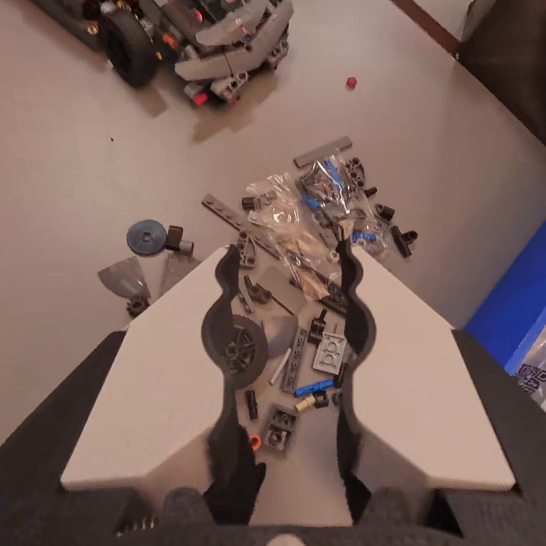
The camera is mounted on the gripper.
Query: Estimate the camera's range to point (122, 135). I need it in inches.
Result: 10.8 in
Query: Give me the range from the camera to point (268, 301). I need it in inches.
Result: 9.7 in
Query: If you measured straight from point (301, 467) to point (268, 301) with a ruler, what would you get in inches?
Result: 3.9 in
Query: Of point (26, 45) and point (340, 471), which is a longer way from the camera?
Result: point (26, 45)
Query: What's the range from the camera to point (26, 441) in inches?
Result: 2.7 in
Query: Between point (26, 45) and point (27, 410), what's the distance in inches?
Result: 9.5 in
